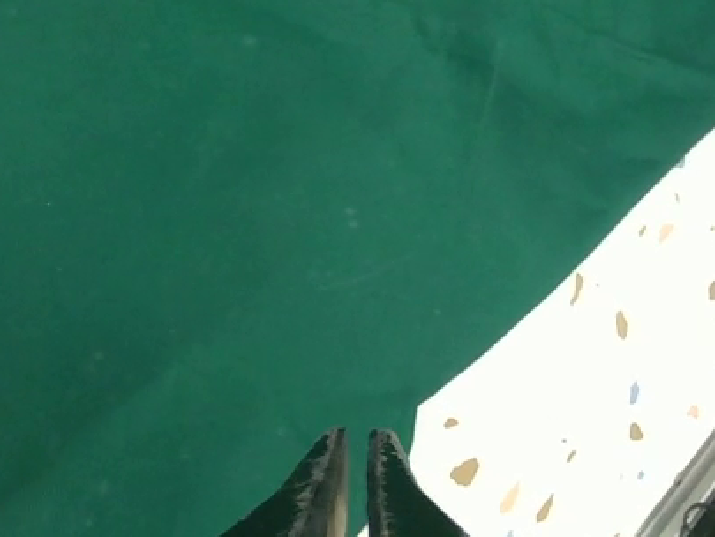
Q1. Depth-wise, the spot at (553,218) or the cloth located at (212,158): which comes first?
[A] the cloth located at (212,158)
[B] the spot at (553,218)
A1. [A] the cloth located at (212,158)

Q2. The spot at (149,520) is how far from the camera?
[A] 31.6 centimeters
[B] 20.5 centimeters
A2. [B] 20.5 centimeters

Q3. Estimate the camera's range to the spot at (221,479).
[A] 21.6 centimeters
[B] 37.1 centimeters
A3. [A] 21.6 centimeters

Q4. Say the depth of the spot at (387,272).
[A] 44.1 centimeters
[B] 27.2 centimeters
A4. [B] 27.2 centimeters

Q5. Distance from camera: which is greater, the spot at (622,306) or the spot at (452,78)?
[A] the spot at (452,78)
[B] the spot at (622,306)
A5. [B] the spot at (622,306)

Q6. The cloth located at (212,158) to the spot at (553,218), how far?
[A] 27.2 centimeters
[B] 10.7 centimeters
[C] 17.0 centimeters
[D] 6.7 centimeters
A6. [C] 17.0 centimeters

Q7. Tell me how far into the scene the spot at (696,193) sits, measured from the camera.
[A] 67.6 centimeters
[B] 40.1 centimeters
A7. [B] 40.1 centimeters

